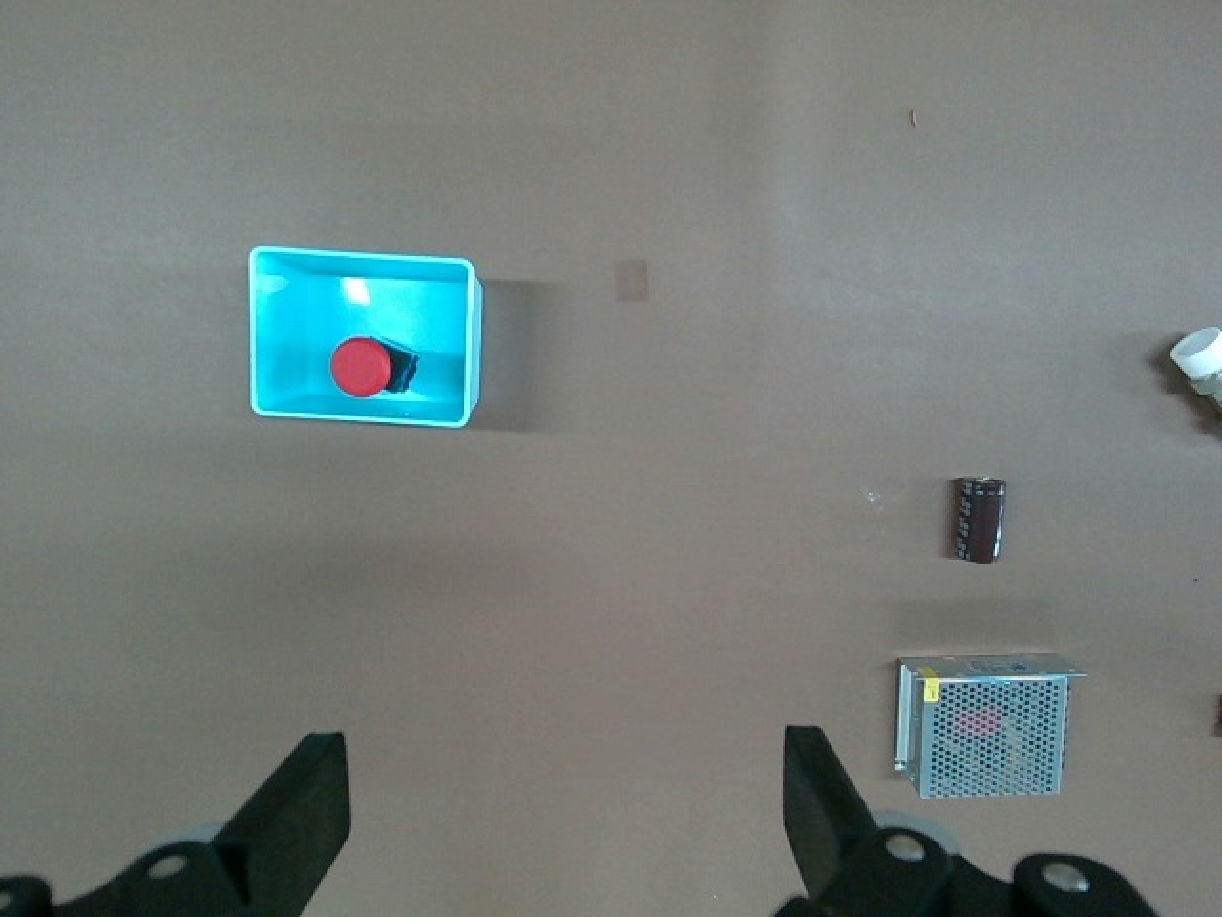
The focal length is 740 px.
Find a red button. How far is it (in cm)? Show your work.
Location: (358, 362)
Edges: (331, 367), (390, 367)
Size in the image = 390 − 331 = 59 px
Real size ≈ 3.8 cm
Depth = focal length × real size ÷ size in the image = 740 × 3.8 ÷ 59 = 47.7 cm
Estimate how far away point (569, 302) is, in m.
0.545
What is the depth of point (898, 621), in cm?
58.2
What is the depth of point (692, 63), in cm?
52.0
